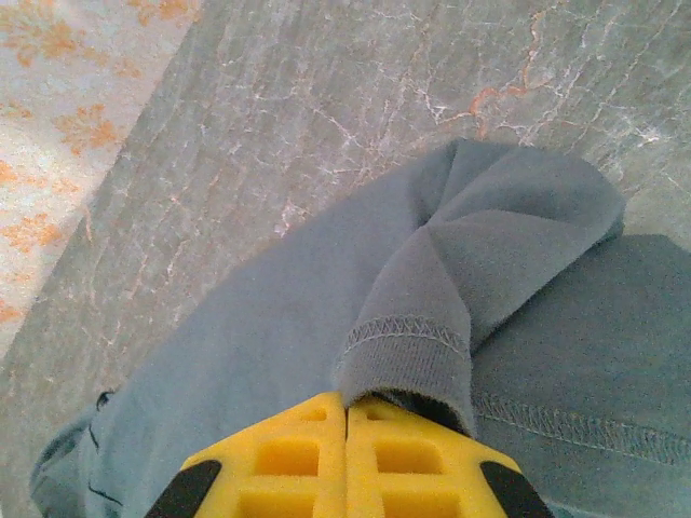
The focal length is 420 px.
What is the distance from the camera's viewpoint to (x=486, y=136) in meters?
0.223

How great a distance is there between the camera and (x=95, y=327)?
0.437m

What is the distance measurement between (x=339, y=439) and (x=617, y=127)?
0.194m

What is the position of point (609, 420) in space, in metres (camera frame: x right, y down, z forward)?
(0.079, 0.050, 0.127)

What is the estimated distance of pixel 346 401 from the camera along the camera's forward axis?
0.084m

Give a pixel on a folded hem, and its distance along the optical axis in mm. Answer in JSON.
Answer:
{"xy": [409, 329], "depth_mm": 90}

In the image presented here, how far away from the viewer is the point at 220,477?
6.0cm

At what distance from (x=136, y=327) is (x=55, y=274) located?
7.10 inches

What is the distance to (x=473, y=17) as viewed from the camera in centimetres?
23.0

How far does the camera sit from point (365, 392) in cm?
8.1

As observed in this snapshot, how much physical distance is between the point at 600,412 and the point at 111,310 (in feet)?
1.413

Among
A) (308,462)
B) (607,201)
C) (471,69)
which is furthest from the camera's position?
(471,69)

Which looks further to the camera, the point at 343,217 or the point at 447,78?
the point at 343,217

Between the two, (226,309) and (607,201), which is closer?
(607,201)

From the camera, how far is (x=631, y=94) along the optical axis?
0.617 feet

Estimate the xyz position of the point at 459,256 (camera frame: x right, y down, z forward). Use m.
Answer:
(0.035, 0.000, 0.135)

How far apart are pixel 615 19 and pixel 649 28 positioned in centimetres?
1.5

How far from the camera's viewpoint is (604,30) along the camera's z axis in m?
0.195
